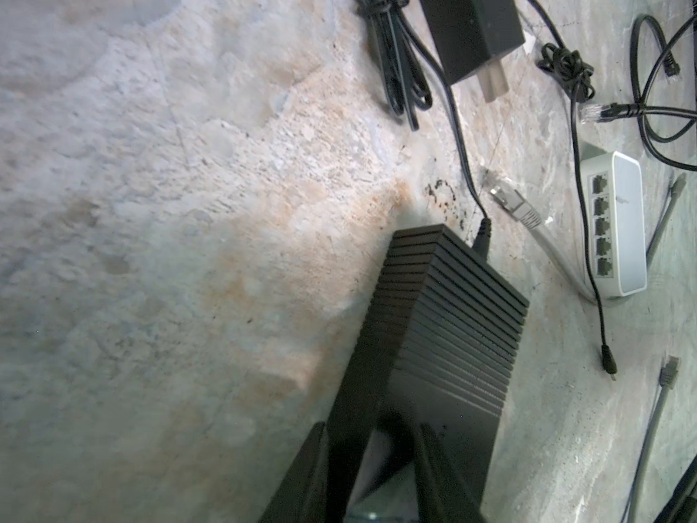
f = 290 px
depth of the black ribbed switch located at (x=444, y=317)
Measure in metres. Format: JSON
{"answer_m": 0.102}
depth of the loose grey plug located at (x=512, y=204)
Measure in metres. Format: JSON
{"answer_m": 0.163}
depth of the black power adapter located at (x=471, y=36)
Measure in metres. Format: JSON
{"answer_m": 0.130}
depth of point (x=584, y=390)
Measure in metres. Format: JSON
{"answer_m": 0.217}
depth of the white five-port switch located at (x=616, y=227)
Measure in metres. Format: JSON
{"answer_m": 0.205}
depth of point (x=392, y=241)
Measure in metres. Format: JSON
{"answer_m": 0.123}
